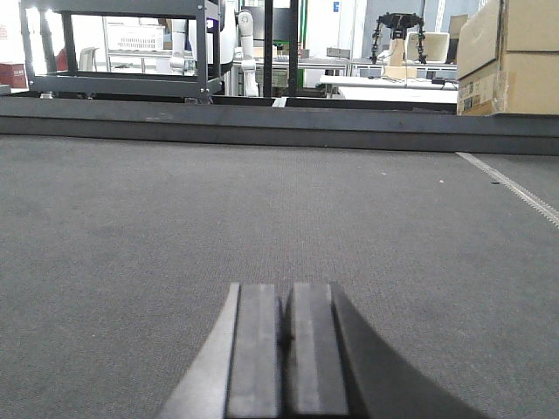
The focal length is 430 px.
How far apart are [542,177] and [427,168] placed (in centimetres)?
18.9

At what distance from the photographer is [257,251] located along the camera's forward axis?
1.557 feet

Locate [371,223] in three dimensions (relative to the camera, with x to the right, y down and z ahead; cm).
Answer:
(11.7, 3.7, 55.4)

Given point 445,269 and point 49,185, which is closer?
point 445,269

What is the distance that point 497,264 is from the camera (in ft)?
1.51

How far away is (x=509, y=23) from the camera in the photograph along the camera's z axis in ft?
2.69

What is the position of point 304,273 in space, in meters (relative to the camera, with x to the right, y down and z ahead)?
(0.024, 0.080, 0.433)

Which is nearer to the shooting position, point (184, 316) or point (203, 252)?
point (184, 316)

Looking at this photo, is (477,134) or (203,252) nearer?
(203,252)

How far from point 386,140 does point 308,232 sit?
449 mm

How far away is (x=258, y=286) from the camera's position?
108mm

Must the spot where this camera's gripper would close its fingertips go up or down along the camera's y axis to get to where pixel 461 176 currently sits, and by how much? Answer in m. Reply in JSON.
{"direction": "up", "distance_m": 0.060}

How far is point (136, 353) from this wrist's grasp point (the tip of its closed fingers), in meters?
0.24

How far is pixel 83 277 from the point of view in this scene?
0.42 m

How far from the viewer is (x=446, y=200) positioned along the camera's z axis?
2.099ft

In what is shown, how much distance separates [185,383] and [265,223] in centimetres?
46.9

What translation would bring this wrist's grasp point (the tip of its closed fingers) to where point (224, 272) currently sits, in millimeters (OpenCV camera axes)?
(-56, 49, 311)

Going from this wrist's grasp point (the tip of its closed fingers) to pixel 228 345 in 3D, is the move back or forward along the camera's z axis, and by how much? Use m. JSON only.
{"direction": "back", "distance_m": 0.034}

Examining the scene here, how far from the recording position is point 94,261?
44.5 cm

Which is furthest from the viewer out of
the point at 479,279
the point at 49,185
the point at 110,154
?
the point at 110,154

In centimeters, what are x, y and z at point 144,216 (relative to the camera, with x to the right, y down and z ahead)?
(-17.5, 2.8, 55.7)

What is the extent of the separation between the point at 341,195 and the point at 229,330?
571 millimetres

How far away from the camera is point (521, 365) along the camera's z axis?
318 millimetres

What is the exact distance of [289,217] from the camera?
0.56 meters

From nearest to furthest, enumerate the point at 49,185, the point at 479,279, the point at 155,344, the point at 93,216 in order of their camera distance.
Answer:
1. the point at 155,344
2. the point at 479,279
3. the point at 93,216
4. the point at 49,185

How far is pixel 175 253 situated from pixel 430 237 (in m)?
0.30

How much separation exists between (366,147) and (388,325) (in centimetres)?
59.2
